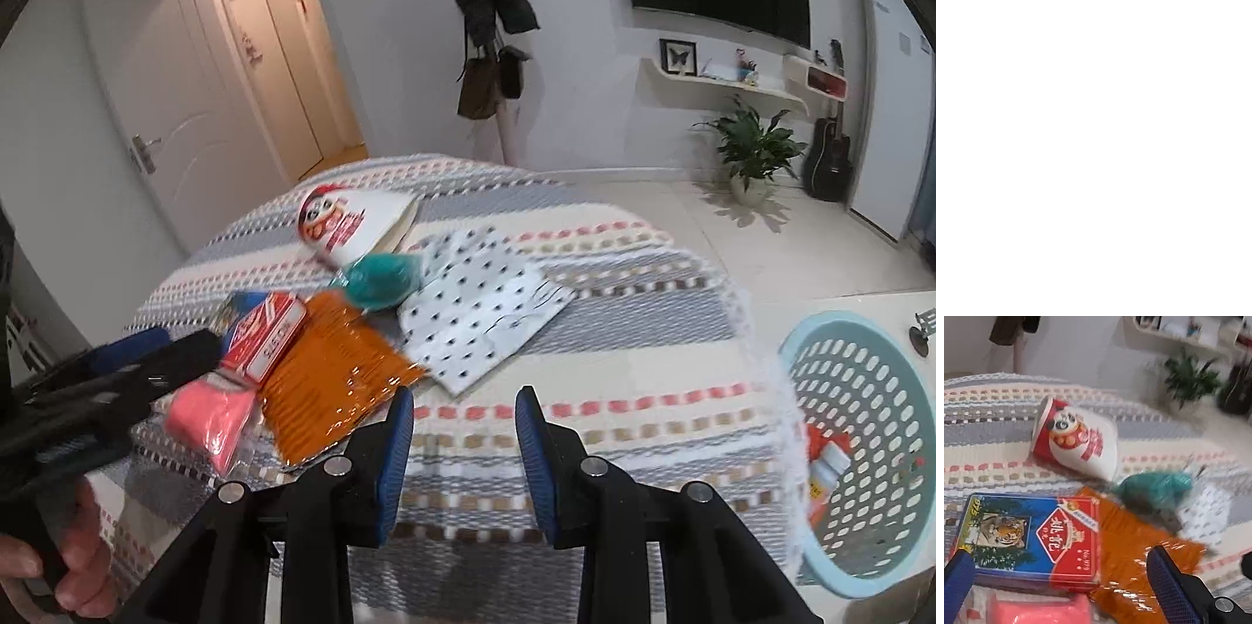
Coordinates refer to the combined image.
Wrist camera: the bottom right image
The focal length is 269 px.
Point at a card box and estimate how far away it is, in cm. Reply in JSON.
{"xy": [1031, 538], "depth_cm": 15.4}
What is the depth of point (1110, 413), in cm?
31.4
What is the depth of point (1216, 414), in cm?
206.1
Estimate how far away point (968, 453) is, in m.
0.237
